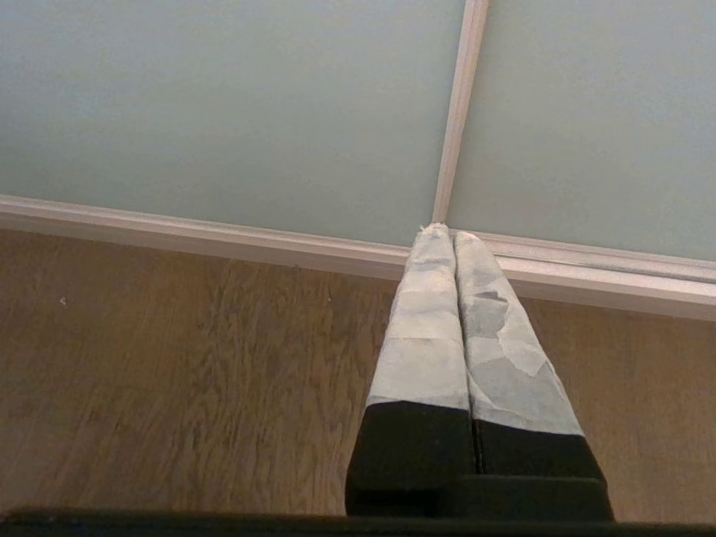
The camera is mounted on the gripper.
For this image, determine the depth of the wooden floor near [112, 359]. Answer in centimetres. From the lens, the wooden floor near [112, 359] is about 72.1 cm away.
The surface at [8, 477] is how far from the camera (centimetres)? The range from the camera to the surface at [8, 477] is 65.3 cm.
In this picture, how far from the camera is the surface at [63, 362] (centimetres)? From the viewpoint of this photo, the surface at [63, 362] is 72.6 cm away.
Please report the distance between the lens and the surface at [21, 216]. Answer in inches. The depth of the surface at [21, 216] is 33.3 in.
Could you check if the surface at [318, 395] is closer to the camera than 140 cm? yep
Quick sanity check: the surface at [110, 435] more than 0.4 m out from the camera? yep
